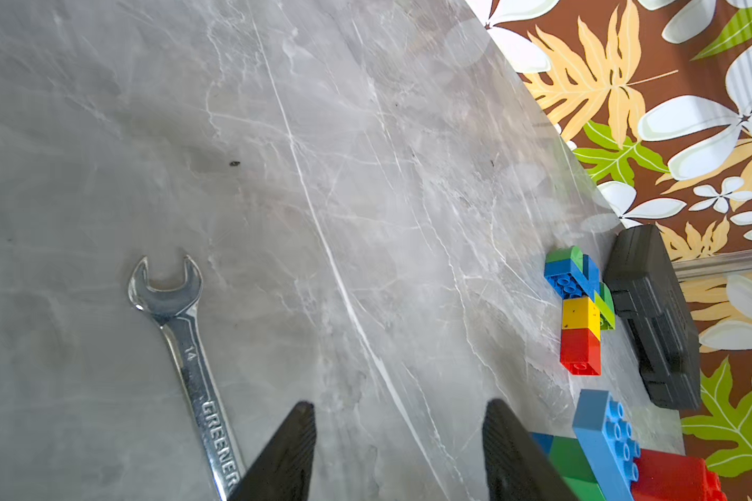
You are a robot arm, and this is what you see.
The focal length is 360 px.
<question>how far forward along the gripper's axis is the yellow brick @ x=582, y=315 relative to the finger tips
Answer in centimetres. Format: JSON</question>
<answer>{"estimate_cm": 26.5}</answer>
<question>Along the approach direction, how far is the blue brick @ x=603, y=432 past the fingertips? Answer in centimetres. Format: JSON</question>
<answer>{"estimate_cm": 8.0}</answer>
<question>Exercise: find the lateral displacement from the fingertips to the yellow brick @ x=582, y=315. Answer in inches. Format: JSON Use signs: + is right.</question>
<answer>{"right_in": 8.6}</answer>
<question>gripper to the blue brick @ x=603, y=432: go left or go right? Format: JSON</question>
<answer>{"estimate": "right"}</answer>
